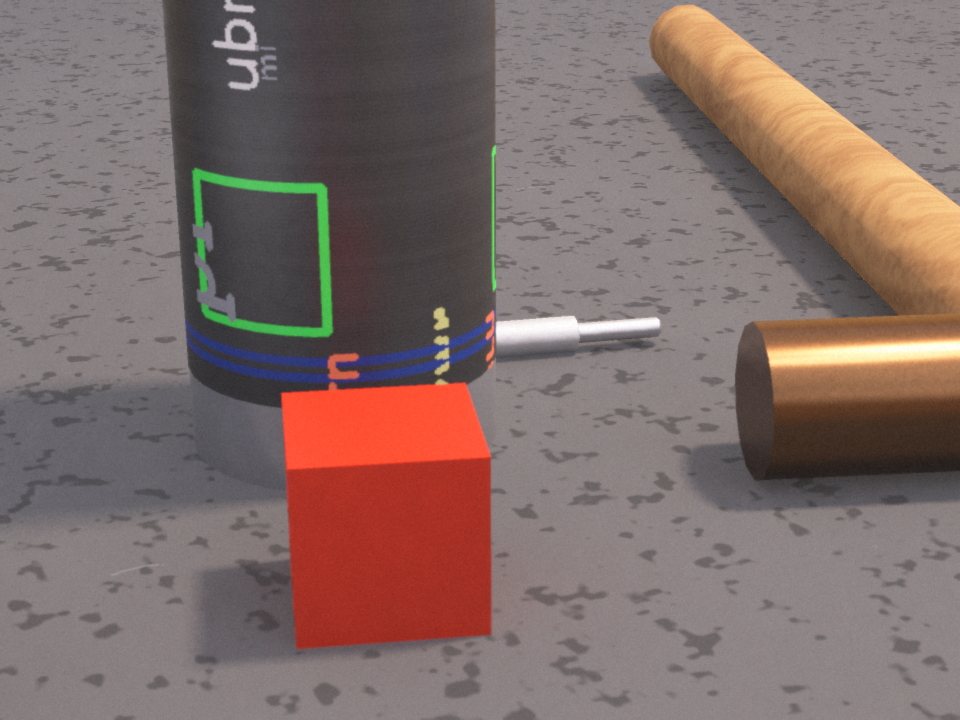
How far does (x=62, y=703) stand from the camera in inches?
9.01

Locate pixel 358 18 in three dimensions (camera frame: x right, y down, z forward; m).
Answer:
(-0.018, -0.051, 0.261)

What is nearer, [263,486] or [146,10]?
[263,486]

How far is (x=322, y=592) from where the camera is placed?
23.9 cm

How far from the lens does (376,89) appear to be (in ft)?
0.872

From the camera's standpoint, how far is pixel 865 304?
0.377m

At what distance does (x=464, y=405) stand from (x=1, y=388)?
0.399 ft

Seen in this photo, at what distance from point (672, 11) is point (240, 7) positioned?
1.142 feet

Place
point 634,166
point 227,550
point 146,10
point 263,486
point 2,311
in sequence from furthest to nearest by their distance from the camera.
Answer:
point 146,10 → point 634,166 → point 2,311 → point 263,486 → point 227,550

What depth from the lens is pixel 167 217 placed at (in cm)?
44.4

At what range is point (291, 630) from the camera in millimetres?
246

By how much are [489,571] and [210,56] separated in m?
0.092

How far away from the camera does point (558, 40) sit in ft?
2.203

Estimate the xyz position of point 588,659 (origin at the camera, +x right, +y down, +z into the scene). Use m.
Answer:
(0.015, 0.041, 0.238)

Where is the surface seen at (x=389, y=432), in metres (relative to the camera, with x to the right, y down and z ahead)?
(-0.013, 0.010, 0.243)

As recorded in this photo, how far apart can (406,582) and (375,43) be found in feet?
0.271

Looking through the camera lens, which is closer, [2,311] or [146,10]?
[2,311]

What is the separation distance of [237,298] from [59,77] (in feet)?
1.178

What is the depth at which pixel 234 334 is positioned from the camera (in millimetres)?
284

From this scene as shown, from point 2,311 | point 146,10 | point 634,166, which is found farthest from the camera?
point 146,10

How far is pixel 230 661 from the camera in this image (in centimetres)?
23.9

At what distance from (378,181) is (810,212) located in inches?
6.52
